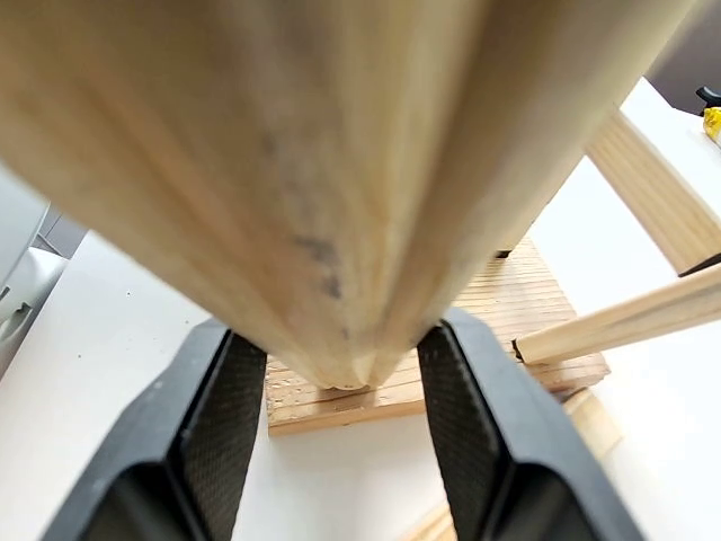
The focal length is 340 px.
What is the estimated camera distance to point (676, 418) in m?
0.241

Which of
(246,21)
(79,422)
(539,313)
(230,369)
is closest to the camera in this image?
(246,21)

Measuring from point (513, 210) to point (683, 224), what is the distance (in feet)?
0.497

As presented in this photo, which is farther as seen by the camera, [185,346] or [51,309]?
[51,309]

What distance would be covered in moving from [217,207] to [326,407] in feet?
0.446

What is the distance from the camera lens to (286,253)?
0.199 feet

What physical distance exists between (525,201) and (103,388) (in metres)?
0.225

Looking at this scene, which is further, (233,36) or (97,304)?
(97,304)

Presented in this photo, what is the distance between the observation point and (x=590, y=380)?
213 millimetres

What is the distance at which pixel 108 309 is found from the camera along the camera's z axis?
21.5 cm

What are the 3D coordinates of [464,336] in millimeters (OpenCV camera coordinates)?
(22, 10, 70)

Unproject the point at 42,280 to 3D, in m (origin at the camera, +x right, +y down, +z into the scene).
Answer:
(-0.197, -0.006, 0.214)

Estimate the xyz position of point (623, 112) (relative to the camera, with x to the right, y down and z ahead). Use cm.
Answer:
(14.6, -9.6, 18.5)

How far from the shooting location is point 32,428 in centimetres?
17.3

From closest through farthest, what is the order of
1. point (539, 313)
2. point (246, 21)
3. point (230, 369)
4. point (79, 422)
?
point (246, 21) → point (230, 369) → point (79, 422) → point (539, 313)

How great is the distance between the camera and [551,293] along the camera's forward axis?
0.246m

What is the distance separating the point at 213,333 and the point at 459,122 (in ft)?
0.202

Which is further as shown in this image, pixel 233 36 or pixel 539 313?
pixel 539 313

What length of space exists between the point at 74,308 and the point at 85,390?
56mm

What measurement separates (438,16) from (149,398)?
0.248ft

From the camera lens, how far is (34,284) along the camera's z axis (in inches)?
8.25

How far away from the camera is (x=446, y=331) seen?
0.073m

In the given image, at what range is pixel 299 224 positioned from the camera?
57 millimetres
